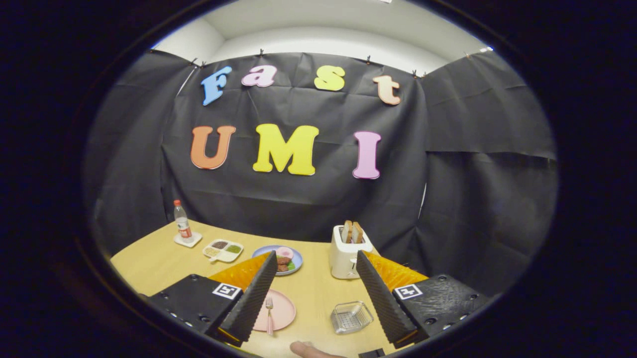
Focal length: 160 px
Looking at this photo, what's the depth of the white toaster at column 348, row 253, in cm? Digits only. 43
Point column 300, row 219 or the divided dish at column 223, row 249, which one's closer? divided dish at column 223, row 249
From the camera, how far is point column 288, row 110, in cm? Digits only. 77
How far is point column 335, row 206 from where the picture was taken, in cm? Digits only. 85
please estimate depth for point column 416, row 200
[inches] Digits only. 34
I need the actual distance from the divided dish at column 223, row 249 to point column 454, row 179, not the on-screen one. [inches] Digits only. 46
